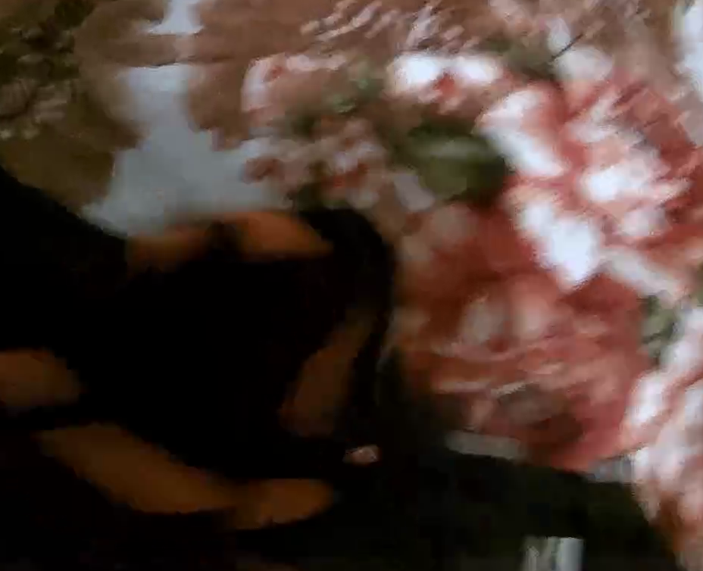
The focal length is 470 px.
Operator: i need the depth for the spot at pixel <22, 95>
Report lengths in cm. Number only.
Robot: 17.3
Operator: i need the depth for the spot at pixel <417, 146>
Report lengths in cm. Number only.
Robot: 20.6
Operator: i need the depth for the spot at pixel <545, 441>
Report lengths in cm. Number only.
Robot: 17.3
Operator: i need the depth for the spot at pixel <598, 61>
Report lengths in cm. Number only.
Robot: 23.5
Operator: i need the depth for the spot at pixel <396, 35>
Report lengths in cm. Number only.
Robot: 22.1
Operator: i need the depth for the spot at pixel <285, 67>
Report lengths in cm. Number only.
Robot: 20.0
